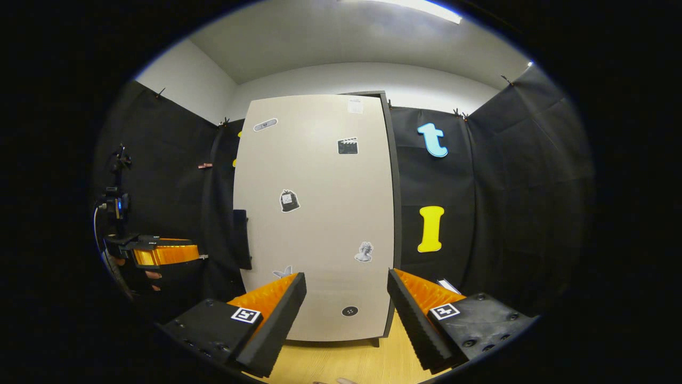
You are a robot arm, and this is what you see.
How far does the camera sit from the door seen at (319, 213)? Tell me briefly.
Close to 375 millimeters.
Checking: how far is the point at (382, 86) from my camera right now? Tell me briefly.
Its depth is about 1270 millimeters.
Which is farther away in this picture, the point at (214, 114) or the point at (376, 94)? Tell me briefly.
The point at (214, 114), by depth.
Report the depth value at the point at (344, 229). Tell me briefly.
Approximately 372 millimeters.
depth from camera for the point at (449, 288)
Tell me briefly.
Depth: 450 millimeters.
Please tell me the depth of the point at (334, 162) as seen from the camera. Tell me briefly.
Maybe 384 millimeters.
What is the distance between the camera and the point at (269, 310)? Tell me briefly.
The depth is 76 millimeters.
